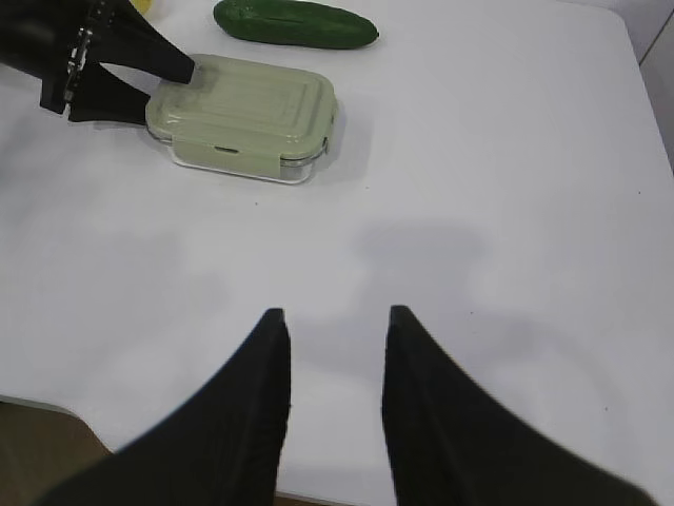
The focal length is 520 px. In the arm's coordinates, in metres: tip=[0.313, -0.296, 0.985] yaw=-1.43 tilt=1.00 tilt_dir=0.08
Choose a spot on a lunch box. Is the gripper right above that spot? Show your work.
Lunch box: pixel (248, 117)
Going straight down, the gripper lands at: (291, 479)
Error right in the image ≈ -0.046 m
Error up in the image ≈ 0.260 m
Image right, in the arm's axes = (cos(yaw), sin(yaw)) = (cos(-1.43), sin(-1.43)) = (0.140, -0.990)
Image up, in the arm's axes = (-sin(yaw), cos(yaw)) = (0.990, 0.140)
Move = error right × image right + error up × image up = -0.046 × (0.140, -0.990) + 0.260 × (0.990, 0.140) = (0.251, 0.082) m
New position = tip + move = (0.313, -0.296) + (0.251, 0.082) = (0.564, -0.214) m
Length of the move = √(0.251² + 0.082²) = 0.264 m
Lined up (within 0.02 m)? 0.264 ≥ 0.02, so no
